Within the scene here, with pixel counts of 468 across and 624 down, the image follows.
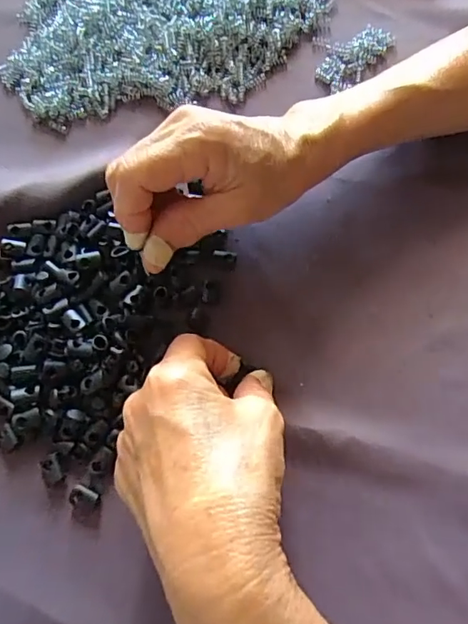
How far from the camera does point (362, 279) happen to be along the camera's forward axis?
0.986 ft

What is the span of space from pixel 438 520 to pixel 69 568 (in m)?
0.191

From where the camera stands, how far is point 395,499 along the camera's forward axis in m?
0.271

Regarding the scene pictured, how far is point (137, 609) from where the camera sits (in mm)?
276

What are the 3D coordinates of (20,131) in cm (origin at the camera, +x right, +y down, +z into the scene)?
(-15.0, -12.9, 33.2)

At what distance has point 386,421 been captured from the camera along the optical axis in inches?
11.04

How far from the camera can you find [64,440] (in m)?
0.285

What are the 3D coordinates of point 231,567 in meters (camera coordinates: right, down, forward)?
(-0.001, 0.085, 0.186)

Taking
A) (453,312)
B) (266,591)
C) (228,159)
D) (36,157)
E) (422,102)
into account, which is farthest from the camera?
(36,157)

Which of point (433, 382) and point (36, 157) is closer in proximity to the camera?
point (433, 382)

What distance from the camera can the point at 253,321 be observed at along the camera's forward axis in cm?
29.8

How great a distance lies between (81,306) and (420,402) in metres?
0.202

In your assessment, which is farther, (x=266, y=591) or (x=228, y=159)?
(x=228, y=159)

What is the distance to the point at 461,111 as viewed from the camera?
275 mm

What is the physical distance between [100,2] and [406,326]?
315 mm

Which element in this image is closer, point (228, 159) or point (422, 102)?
point (228, 159)

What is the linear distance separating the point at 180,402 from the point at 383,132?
184 millimetres

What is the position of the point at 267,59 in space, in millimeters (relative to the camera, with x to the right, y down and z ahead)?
(24, -184, 329)

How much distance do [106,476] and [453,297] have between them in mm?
222

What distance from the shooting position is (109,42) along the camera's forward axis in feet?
1.078

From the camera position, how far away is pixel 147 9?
1.083 ft

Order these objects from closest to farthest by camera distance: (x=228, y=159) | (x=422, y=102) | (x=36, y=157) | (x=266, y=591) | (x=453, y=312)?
(x=266, y=591), (x=228, y=159), (x=422, y=102), (x=453, y=312), (x=36, y=157)

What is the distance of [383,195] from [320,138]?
7.9cm
